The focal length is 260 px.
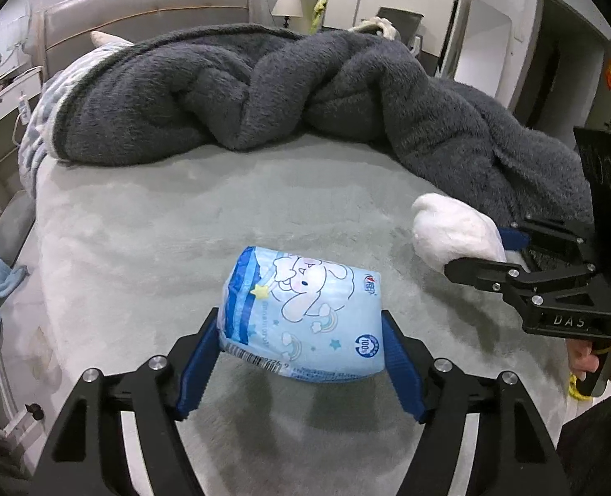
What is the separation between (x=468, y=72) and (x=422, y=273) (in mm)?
2414

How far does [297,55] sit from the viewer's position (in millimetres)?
245

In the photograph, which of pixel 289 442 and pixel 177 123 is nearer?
pixel 289 442

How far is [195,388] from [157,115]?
274 millimetres

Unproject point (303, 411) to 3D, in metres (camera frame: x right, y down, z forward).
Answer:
(-0.001, 0.090, 0.119)

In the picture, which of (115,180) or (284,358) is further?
(115,180)

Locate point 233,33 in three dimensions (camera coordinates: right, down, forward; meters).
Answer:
(-0.119, -0.363, 0.304)

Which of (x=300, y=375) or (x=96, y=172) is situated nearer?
(x=300, y=375)

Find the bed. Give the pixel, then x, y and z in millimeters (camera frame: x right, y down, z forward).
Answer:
(177, 229), at (-107, -15, 193)

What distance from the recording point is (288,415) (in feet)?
0.384

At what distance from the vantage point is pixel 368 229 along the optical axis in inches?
8.68

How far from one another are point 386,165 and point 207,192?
0.744ft

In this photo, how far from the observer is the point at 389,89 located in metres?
0.247

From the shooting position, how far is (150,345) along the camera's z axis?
13.1cm

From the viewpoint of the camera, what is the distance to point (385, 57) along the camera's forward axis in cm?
22.6

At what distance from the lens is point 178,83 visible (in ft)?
0.671

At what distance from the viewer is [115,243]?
0.576ft

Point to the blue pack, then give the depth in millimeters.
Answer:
[301,315], 102 millimeters

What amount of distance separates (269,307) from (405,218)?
18.7 centimetres
